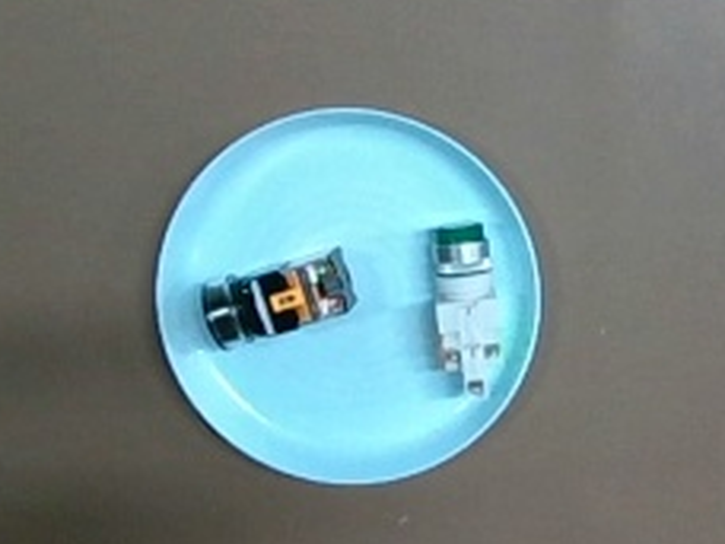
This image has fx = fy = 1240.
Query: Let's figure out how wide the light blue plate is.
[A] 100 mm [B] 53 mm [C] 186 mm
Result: C
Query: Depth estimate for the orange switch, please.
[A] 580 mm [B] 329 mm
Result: A
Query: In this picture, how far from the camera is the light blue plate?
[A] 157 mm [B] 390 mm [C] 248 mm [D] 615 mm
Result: D
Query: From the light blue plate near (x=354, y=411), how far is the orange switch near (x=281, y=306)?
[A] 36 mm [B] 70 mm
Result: B
